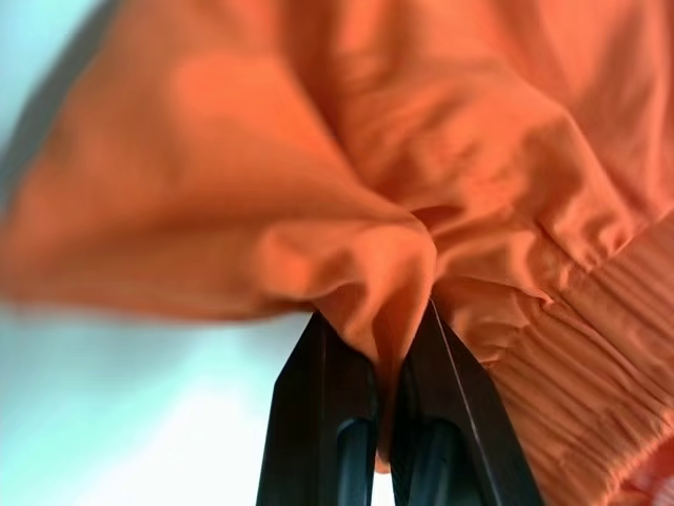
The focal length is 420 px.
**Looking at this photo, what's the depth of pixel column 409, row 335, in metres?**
Around 0.065 m.

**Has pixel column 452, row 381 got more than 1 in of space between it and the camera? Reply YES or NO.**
YES

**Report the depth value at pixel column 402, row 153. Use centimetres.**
I'd estimate 7.9 cm.

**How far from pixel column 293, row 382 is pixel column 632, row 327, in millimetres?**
Looks like 80 mm.

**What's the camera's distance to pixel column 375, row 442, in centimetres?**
The depth is 6.4 cm.

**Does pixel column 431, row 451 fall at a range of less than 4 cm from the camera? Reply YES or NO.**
NO

